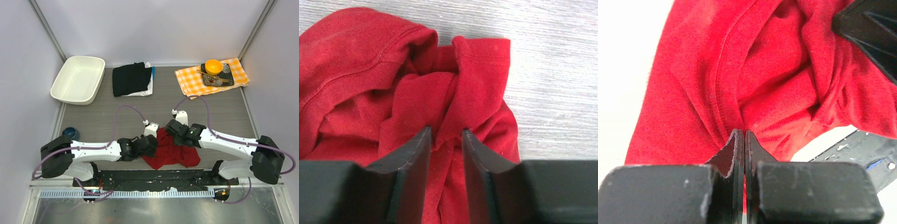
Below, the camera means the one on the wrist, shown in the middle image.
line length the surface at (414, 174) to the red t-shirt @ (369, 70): 92 millimetres.
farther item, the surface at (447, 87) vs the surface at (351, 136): The surface at (351, 136).
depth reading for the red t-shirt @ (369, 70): 134 millimetres.
